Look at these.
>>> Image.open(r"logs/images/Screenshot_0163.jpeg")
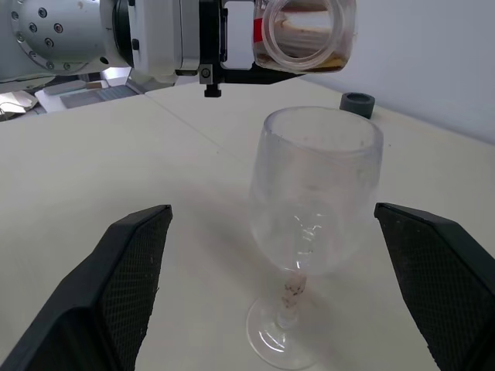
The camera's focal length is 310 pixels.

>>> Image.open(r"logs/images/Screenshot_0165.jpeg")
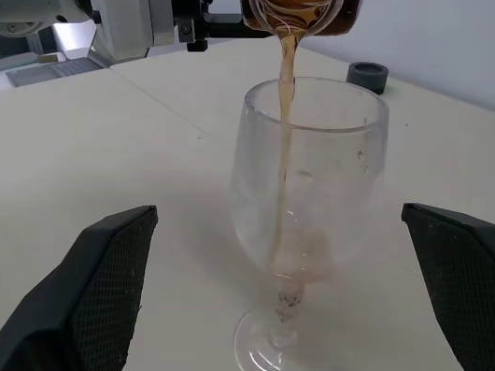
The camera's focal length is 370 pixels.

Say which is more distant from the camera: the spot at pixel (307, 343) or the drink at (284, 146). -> The spot at pixel (307, 343) is the farther one.
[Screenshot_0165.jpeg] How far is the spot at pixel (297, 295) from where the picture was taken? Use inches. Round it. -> Roughly 9in.
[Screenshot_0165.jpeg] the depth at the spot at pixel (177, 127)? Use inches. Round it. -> 19in, roughly.
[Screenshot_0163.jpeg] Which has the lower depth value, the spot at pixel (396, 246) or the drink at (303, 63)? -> The spot at pixel (396, 246) is in front.
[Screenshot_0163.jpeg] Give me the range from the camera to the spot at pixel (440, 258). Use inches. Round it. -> That's 3in.
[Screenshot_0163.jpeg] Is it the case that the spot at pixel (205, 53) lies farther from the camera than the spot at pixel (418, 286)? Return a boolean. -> True
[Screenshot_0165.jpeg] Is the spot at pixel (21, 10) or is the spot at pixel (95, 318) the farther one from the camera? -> Probably the spot at pixel (21, 10).
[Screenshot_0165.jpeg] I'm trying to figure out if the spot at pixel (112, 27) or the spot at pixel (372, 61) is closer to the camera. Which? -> The closer one is the spot at pixel (112, 27).
